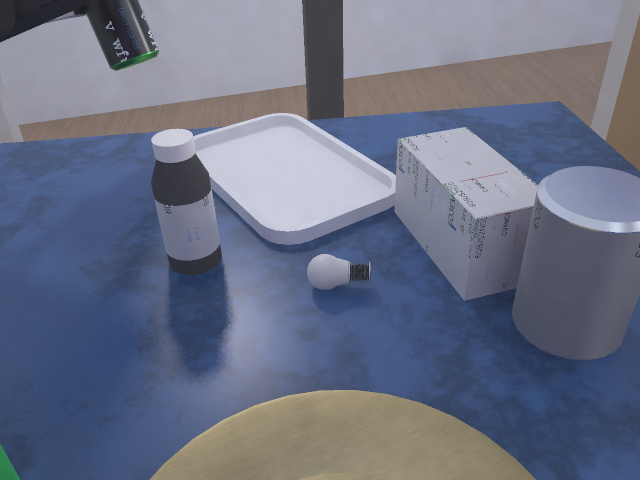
what depth is the can seen at 580,263 at
(Unit: inches)

Maybe 13.8 inches.

Quick one: depth of point 495,184 (inches)?

17.3 inches, roughly.

How far off is the tray seen at 292,177 from whoever took this picture (inches)?

23.7 inches.

distance from camera to point 132,51 (inches)?

About 23.3 inches.

So how far is point 93,48 from the bulb seen at 335,272 (inches)?

Best guess: 114.6 inches.

